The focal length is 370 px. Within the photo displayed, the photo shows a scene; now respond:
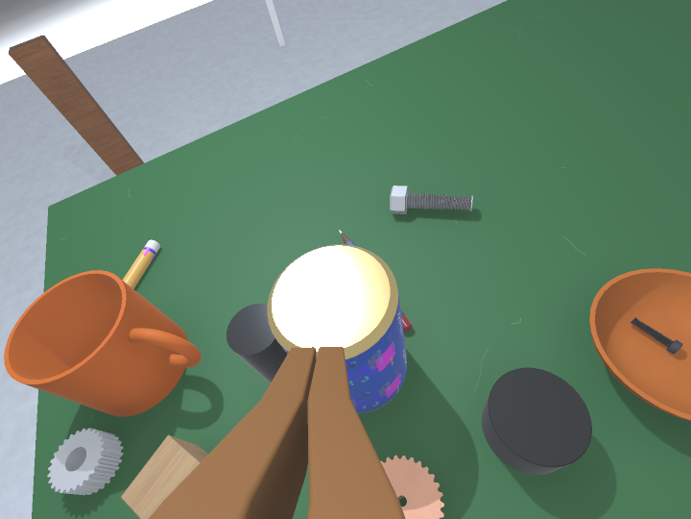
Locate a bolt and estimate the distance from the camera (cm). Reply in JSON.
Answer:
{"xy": [658, 336], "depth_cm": 25.0}

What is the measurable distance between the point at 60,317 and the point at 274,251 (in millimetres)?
183

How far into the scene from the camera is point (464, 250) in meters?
0.332

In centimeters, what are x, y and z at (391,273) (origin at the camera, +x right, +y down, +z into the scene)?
(2.5, 0.8, 20.4)

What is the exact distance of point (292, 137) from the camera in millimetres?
483

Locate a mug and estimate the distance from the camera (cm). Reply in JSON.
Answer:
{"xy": [119, 359], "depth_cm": 25.2}

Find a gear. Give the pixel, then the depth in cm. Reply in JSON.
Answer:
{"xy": [415, 488], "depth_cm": 21.7}

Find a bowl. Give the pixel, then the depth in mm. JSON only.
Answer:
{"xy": [639, 349], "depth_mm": 253}

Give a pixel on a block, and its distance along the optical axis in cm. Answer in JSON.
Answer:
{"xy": [162, 475], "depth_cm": 22.7}

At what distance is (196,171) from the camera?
0.478m

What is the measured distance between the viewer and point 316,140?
0.469 meters

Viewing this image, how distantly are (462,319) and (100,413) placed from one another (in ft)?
1.008

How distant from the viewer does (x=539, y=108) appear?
0.427 metres

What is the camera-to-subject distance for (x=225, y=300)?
0.348 meters

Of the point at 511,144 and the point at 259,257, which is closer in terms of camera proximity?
the point at 259,257

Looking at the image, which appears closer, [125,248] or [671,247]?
[671,247]

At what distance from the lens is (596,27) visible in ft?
1.655

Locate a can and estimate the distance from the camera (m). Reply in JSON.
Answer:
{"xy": [345, 316], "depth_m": 0.190}

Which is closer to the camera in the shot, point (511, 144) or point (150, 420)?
point (150, 420)

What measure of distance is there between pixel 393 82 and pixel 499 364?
414 millimetres

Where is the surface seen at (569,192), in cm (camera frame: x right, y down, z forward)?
(21.3, -6.3, 34.8)

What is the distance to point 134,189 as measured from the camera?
1.572 ft

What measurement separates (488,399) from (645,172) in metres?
0.285
